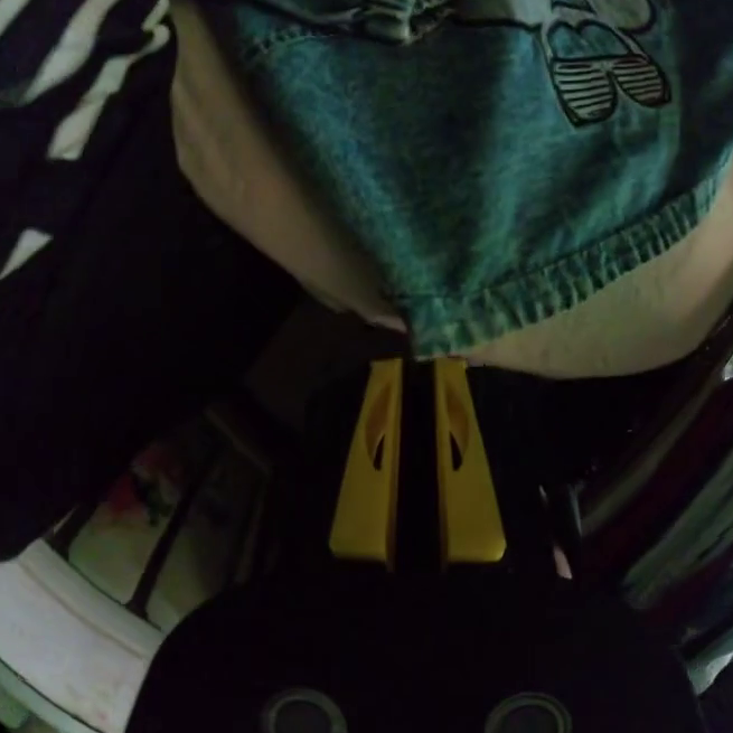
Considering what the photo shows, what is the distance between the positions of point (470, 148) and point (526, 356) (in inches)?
6.52

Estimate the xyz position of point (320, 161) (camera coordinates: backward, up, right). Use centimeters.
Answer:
(-17.0, 12.4, -3.2)

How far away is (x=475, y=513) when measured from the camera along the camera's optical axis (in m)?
0.063

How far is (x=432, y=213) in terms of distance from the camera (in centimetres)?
19.3

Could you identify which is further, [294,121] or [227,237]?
[227,237]

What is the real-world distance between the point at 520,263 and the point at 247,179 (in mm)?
206

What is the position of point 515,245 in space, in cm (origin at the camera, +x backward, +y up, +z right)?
(-20.2, 8.9, 10.6)

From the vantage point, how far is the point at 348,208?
0.605 ft

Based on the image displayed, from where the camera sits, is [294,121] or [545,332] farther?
[545,332]

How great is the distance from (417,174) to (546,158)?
102 millimetres

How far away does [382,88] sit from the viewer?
0.524 ft

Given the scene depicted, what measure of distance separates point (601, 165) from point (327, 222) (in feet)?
0.734

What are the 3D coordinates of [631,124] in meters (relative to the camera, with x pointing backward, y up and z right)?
(-0.161, 0.218, 0.223)

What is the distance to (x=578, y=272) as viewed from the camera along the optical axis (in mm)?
206

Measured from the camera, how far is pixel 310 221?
7.87 inches

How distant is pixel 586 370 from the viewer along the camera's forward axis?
247 millimetres

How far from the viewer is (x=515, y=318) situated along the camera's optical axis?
21.8 centimetres

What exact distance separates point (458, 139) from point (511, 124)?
45 millimetres

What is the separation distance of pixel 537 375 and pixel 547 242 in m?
0.113

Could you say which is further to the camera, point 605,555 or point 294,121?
point 605,555

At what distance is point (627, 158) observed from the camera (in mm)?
172
